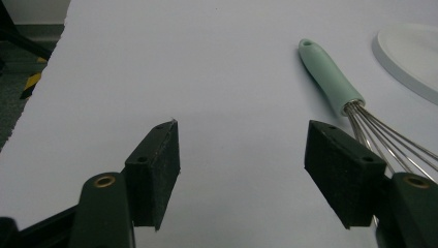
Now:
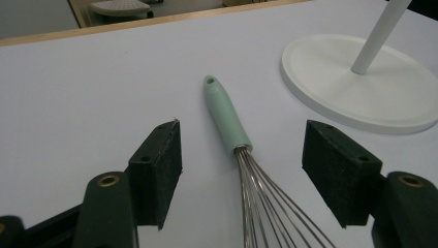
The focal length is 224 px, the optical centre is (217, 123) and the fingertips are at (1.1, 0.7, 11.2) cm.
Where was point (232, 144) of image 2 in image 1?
[341, 100]
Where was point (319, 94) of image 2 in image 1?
[422, 76]
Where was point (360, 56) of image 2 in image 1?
out of view
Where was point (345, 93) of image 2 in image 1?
out of view
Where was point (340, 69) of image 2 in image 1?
out of view
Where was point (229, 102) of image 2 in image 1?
[332, 63]
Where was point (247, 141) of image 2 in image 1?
[359, 96]
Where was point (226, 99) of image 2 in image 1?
[329, 60]
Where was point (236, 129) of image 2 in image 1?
[343, 86]
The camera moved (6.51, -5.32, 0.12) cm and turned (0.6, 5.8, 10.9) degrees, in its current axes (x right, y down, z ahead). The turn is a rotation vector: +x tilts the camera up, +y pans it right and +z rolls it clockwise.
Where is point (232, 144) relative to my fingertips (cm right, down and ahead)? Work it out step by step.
In image 1: (341, 100)
Lens distortion: small
Corrected for the turn = (341, 100) rotated by (-0.6, -5.8, -10.9) degrees = (307, 84)
Shift in x = 307 - 232 = 75 px
Pixels from centre = 307 - 217 = 90 px
Depth = (focal length * move right - pixels from centre * move ahead) / shift = (224 * 6.51 - 90 * 0.12) / 75 = (1458.24 - 10.8) / 75 = 1447.44 / 75 = 19.3 cm
Right of the camera = (x - centre x) * depth / focal length = (232 - 217) * 19.3 / 224 = 1.3 cm
Down from the camera = (y - centre y) * depth / focal length = (144 - 123) * 19.3 / 224 = 1.8 cm
Offset = (right, down, depth) - fingertips = (1.3, 1.8, 19.3) - (1.1, 0.7, 11.2) = (0.2, 1.1, 8.1) cm
Would the fingertips close on that exact spot? no
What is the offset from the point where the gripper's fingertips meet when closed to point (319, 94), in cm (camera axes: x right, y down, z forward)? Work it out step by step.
In image 1: (422, 76)
Lens distortion: small
Corrected for the turn = (422, 76) rotated by (-0.6, -5.8, -10.9) degrees = (372, 49)
Shift in x = 372 - 319 = 53 px
Pixels from centre = 372 - 217 = 155 px
Depth = (focal length * move right - pixels from centre * move ahead) / shift = (224 * 6.51 - 155 * 0.12) / 53 = (1458.24 - 18.6) / 53 = 1439.64 / 53 = 27.2 cm
Right of the camera = (x - centre x) * depth / focal length = (319 - 217) * 27.2 / 224 = 12.4 cm
Down from the camera = (y - centre y) * depth / focal length = (94 - 123) * 27.2 / 224 = -3.5 cm
Offset = (right, down, depth) - fingertips = (12.4, -3.5, 27.2) - (1.1, 0.7, 11.2) = (11.3, -4.2, 16.0) cm
Would the fingertips close on that exact spot? no
